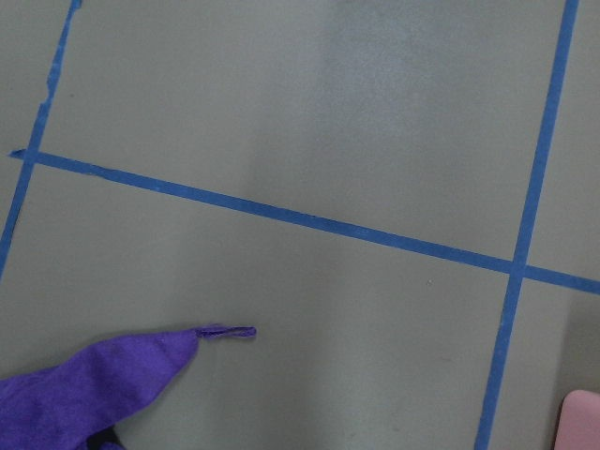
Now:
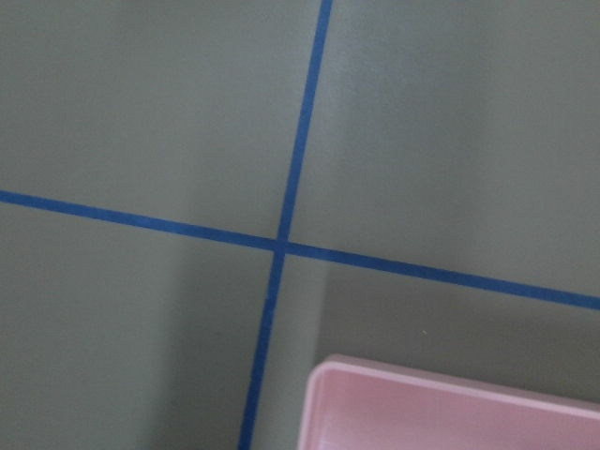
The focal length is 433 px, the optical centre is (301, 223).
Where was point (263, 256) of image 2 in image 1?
[499, 278]
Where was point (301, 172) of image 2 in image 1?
[542, 188]
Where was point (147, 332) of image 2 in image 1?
[370, 351]
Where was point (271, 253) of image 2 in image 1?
[506, 276]
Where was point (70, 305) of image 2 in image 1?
[286, 317]
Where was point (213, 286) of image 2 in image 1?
[442, 307]
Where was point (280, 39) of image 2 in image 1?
[521, 36]
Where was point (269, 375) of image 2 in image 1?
[503, 405]
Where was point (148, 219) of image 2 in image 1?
[371, 230]
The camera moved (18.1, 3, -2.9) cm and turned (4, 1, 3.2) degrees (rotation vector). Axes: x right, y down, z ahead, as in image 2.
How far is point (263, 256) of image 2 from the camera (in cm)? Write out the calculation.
Same point in image 1: (499, 278)
Lens distortion: small
With the camera's turn undone = (499, 278) rotated by (-4, -1, -3.2) degrees = (496, 297)
Parallax in x = 496 − 263 = 233 px
Pixels from centre = 496 − 301 = 195 px
Depth = (focal length × move right − pixels from centre × move ahead) ÷ parallax = (433 × 18.1 − 195 × (-2.9)) ÷ 233 = (7837.3 − (-565.5)) ÷ 233 = 8402.8 ÷ 233 = 36.1 cm
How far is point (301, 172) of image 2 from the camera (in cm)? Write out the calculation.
Same point in image 1: (542, 188)
Lens distortion: small
With the camera's turn undone = (542, 188) rotated by (-4, -1, -3.2) degrees = (530, 205)
Parallax in x = 530 − 301 = 229 px
Pixels from centre = 530 − 301 = 229 px
Depth = (focal length × move right − pixels from centre × move ahead) ÷ parallax = (433 × 18.1 − 229 × (-2.9)) ÷ 229 = (7837.3 − (-664.1)) ÷ 229 = 8501.4 ÷ 229 = 37.1 cm
